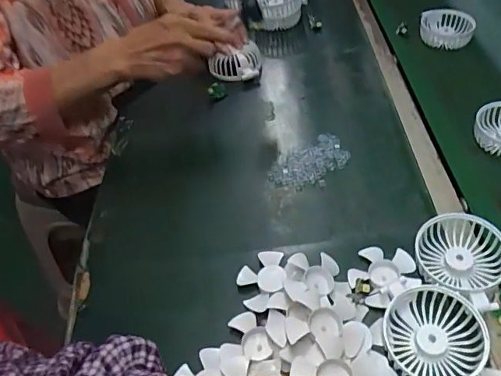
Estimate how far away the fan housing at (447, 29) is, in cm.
79.8
